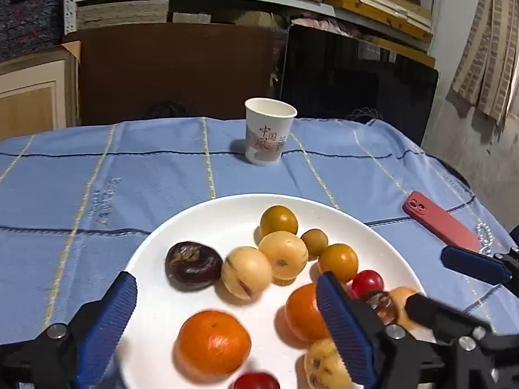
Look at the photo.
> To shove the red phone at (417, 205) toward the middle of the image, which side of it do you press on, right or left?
right
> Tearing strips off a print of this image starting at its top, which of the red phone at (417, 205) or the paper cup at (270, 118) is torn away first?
the paper cup
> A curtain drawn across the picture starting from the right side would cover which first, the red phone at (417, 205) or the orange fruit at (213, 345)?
the red phone
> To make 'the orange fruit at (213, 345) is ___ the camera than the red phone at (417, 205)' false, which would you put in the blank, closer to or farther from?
farther from
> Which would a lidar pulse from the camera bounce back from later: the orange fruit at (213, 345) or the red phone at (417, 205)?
the red phone
